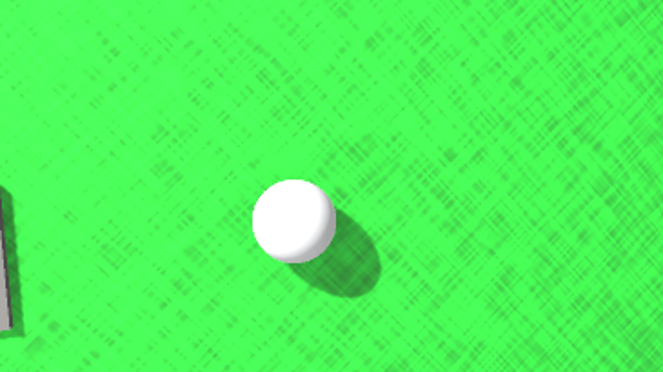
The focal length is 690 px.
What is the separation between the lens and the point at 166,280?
0.228 metres

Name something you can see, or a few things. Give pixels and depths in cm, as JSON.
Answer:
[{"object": "ball", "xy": [295, 222], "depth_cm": 20.8}]

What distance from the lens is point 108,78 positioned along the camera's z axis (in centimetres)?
22.2

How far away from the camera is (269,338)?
0.772 ft

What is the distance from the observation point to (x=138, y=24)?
22.3 centimetres

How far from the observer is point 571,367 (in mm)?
257

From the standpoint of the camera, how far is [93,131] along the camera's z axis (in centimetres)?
22.2

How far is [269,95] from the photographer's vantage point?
0.232m
